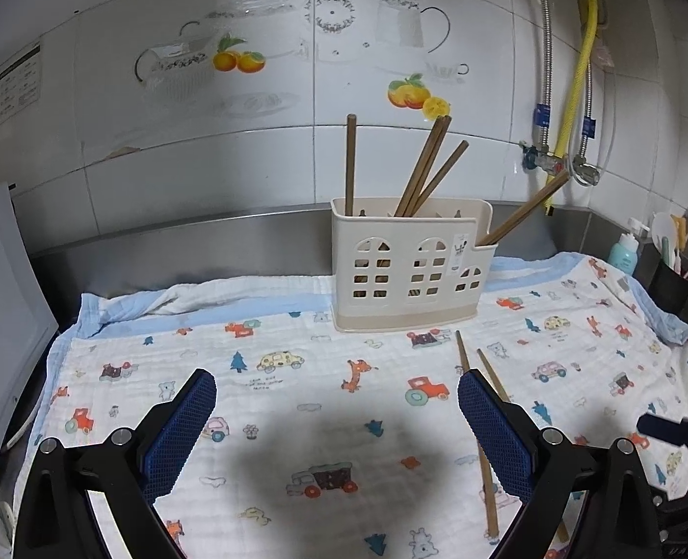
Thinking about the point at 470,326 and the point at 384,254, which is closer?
the point at 384,254

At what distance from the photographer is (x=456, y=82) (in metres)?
0.354

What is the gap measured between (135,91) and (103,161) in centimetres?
10.5

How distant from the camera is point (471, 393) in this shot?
0.318ft

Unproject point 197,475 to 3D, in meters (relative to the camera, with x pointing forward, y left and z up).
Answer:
(0.186, 0.119, -0.159)

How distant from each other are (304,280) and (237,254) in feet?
0.320

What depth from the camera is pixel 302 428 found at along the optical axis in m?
0.238

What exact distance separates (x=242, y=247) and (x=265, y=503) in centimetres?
30.4

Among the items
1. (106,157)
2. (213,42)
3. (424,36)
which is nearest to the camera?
(213,42)

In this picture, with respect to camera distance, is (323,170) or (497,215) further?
(497,215)

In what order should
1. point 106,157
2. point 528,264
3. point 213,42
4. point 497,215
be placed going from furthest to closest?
point 528,264 → point 497,215 → point 106,157 → point 213,42

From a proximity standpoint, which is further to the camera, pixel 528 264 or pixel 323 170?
pixel 528 264

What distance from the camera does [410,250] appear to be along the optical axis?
0.299m

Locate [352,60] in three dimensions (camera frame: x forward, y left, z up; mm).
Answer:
(314, -12, 282)

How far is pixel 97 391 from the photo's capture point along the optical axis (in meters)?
0.237

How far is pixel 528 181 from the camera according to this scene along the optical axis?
47.1cm

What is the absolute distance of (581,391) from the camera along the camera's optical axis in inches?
9.95

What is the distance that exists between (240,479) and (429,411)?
178 mm

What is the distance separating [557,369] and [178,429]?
37.9 centimetres

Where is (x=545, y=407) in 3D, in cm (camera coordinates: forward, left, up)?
(24.3, -21.2, -13.1)

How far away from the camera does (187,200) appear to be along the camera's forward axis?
35.6cm

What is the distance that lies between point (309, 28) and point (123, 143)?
0.916ft

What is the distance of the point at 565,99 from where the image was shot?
38.7 cm
